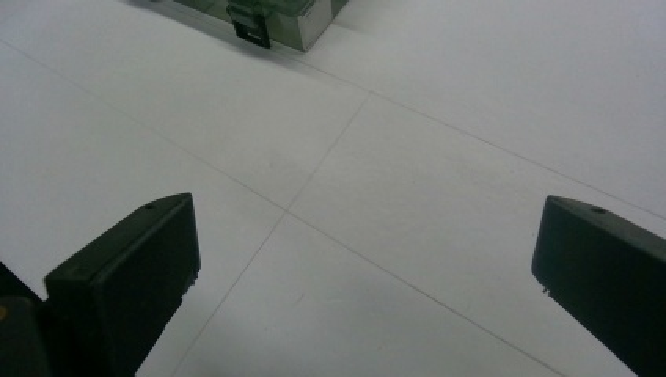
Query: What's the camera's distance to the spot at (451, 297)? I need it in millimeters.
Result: About 165 millimeters
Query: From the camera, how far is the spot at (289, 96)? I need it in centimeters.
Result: About 22.3 centimeters
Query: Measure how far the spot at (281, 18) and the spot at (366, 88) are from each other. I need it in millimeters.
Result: About 68 millimeters
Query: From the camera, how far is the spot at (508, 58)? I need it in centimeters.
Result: About 22.0 centimeters
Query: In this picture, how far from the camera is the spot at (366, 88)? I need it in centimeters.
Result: About 22.0 centimeters
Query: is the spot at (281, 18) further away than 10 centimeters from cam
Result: Yes
